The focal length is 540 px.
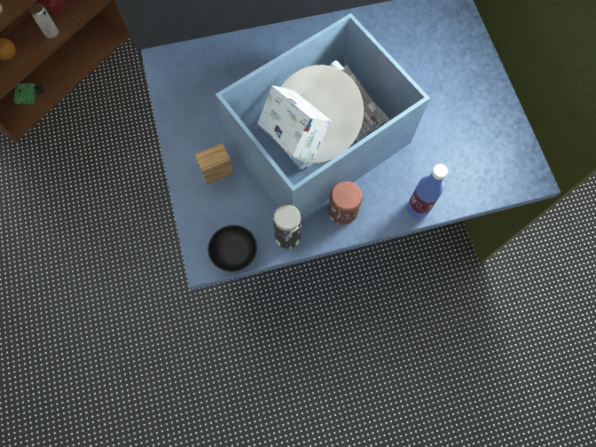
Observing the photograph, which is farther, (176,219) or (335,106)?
(176,219)

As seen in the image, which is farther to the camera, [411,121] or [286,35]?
[286,35]

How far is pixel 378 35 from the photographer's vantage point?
1582 millimetres

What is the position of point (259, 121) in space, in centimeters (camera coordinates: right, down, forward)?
(-9.2, -24.2, 129.4)

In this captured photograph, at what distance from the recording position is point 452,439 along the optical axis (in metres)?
1.85

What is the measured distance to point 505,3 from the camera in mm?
1464

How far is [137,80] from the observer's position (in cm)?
231.5

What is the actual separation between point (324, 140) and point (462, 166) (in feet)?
1.33

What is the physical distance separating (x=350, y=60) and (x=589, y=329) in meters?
1.36

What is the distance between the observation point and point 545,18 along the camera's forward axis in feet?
4.29

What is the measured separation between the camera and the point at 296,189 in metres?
1.18

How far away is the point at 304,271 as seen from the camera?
6.698 feet

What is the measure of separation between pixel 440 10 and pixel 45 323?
1703 mm

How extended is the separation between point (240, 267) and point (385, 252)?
2.895ft

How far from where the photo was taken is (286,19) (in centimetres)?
159.0

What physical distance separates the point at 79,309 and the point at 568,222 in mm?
1899

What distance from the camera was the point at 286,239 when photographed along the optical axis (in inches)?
50.53

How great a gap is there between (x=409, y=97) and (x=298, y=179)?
1.149ft

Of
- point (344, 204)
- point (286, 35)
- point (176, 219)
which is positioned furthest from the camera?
point (286, 35)

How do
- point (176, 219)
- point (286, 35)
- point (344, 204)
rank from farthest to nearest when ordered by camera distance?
point (286, 35) → point (176, 219) → point (344, 204)

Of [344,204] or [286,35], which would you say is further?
[286,35]

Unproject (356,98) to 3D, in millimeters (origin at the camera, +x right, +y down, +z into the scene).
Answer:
(139, -295, 1267)

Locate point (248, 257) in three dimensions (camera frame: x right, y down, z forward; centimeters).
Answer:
(-12.1, 8.4, 134.1)
